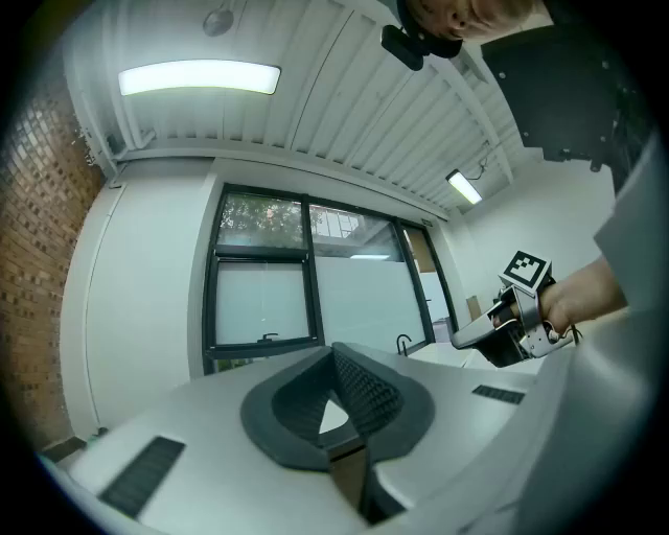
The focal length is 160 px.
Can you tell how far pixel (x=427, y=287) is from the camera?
282.5 centimeters or so.

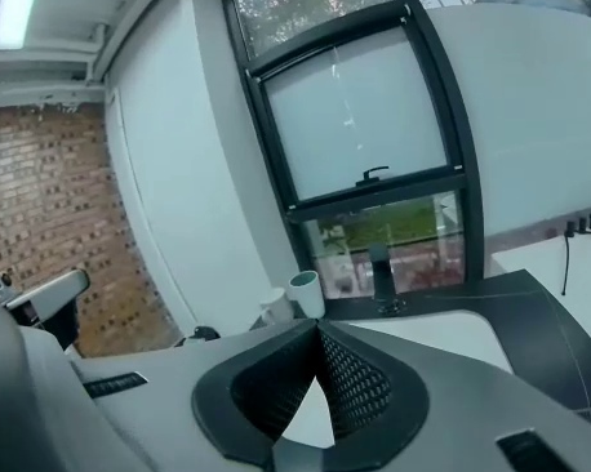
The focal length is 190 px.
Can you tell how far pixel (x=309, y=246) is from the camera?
132.6 centimeters or so.

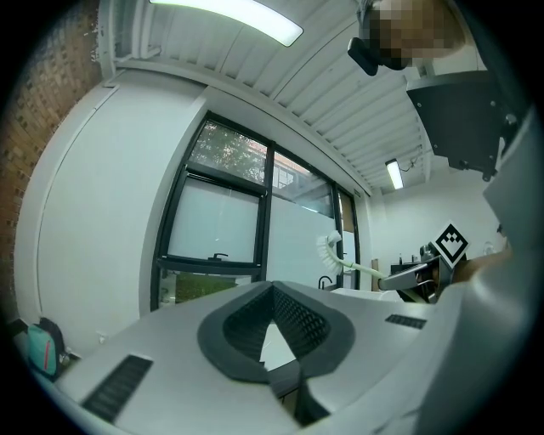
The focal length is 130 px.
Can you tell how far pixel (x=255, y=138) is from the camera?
181.8 centimeters or so.

